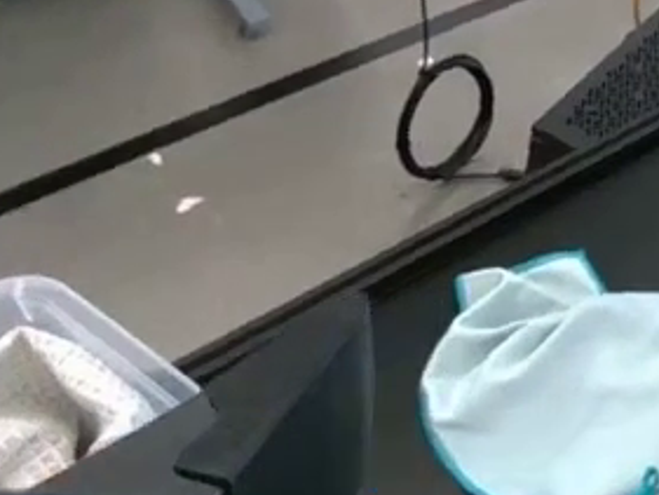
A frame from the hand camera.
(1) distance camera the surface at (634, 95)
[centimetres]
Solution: 101.8 cm
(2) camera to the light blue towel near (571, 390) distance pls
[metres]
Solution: 0.457 m
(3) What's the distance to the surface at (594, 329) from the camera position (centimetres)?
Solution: 47.0 cm
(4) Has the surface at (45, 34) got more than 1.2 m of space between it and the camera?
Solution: Yes
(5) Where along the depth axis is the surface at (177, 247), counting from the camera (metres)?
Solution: 1.703 m
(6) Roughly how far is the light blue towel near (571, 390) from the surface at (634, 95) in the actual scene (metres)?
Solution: 0.698 m
